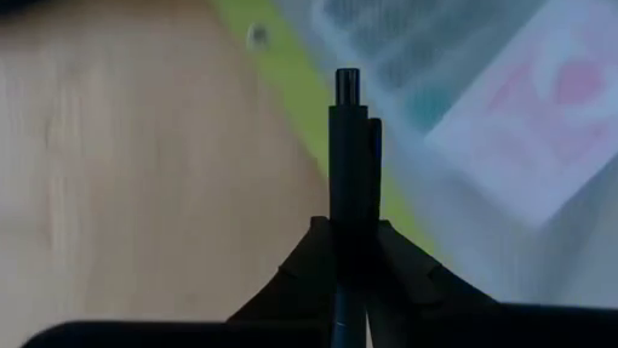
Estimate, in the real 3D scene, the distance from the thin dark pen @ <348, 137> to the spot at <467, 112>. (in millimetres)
115 mm
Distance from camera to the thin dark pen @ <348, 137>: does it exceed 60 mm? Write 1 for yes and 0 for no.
1
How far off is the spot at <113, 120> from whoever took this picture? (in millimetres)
225 mm
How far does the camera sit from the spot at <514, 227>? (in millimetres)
192 mm
